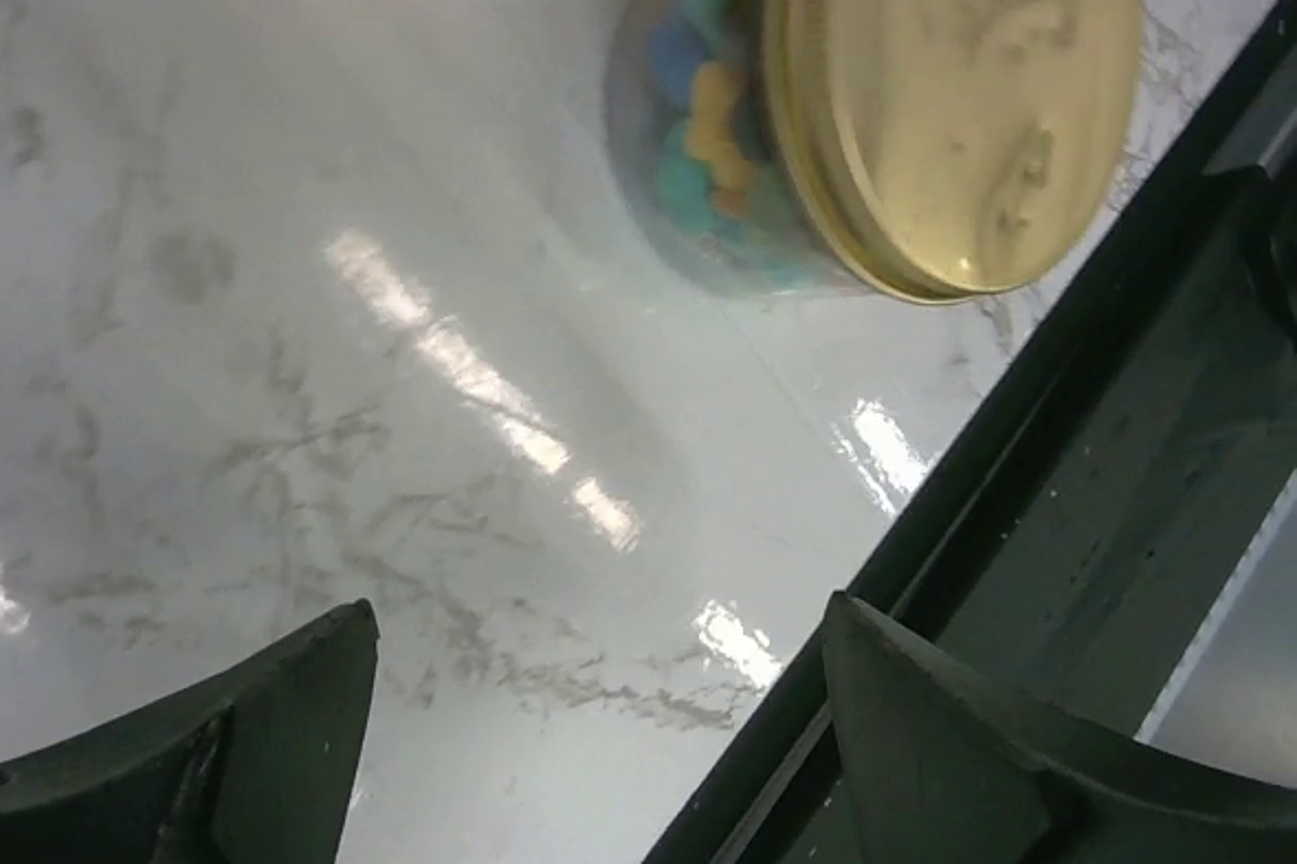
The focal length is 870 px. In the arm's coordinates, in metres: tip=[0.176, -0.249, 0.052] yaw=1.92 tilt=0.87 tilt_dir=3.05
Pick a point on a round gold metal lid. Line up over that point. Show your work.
Round gold metal lid: pixel (972, 115)
Going straight down, the gripper lands at: (504, 579)
Gap right in the picture: about 0.057 m
Gap up in the picture: about 0.084 m
Picture right, in the arm's axes = (cos(yaw), sin(yaw)) = (cos(1.92), sin(1.92)) = (-0.342, 0.940)
Picture up, in the arm's axes = (-sin(yaw), cos(yaw)) = (-0.940, -0.342)
Move = gap right * picture right + gap up * picture up = 0.057 * (-0.342, 0.940) + 0.084 * (-0.940, -0.342) = (-0.098, 0.025) m
Goal = tip + move = (0.176, -0.249) + (-0.098, 0.025) = (0.078, -0.224) m
Distance to move = sqrt((-0.098)^2 + 0.025^2) = 0.101 m
Already lined up (within 0.02 m)? 0.101 >= 0.02, so no
